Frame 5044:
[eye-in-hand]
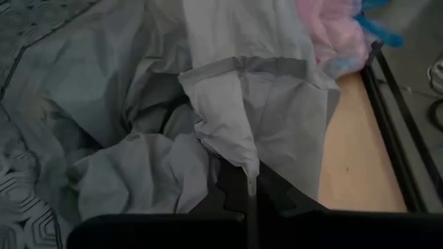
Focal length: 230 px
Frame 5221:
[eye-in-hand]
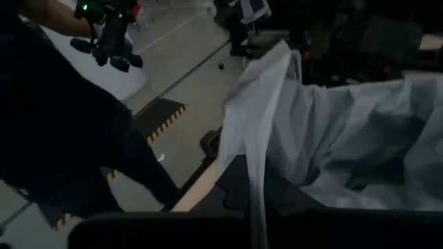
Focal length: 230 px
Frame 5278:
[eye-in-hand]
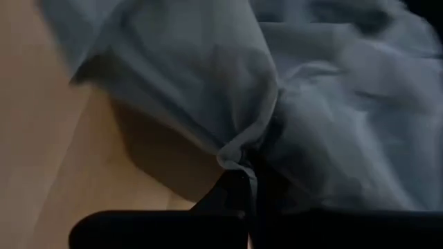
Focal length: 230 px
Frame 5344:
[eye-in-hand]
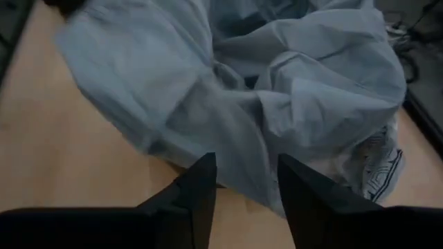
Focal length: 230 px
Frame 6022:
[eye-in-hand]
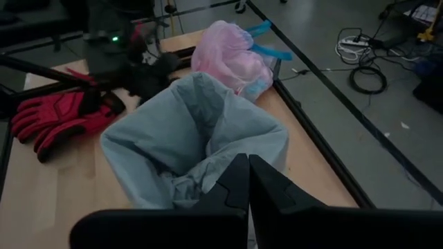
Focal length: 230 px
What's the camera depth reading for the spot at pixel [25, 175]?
552 millimeters.

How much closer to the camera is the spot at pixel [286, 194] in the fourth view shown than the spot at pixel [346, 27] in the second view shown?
209 millimeters.

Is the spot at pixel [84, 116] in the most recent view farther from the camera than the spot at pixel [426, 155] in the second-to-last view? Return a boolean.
True

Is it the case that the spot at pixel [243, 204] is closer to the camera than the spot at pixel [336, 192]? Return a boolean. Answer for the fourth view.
False

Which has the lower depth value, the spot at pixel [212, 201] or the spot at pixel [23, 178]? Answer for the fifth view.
The spot at pixel [212, 201].

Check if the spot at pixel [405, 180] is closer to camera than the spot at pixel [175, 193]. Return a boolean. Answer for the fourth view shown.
False

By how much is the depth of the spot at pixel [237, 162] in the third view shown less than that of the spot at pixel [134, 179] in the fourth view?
258 millimeters.

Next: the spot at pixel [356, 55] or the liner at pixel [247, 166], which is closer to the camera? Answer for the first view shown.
The liner at pixel [247, 166].

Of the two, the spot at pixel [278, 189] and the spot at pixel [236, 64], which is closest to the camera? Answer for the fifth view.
The spot at pixel [278, 189].

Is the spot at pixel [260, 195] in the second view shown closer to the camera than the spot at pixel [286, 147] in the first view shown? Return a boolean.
True

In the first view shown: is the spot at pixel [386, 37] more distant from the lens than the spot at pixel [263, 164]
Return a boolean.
True

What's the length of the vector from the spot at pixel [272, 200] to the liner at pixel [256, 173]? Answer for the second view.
19 millimeters.

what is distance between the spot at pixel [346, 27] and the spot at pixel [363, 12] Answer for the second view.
25 millimeters.

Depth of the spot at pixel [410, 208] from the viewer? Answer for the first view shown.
399 millimeters.

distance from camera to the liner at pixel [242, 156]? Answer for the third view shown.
102 millimeters.

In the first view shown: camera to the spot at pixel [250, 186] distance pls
83 millimeters.

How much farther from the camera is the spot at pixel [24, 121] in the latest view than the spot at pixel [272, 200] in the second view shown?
529 millimeters.

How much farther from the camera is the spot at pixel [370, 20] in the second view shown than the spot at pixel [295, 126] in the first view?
164 millimeters.

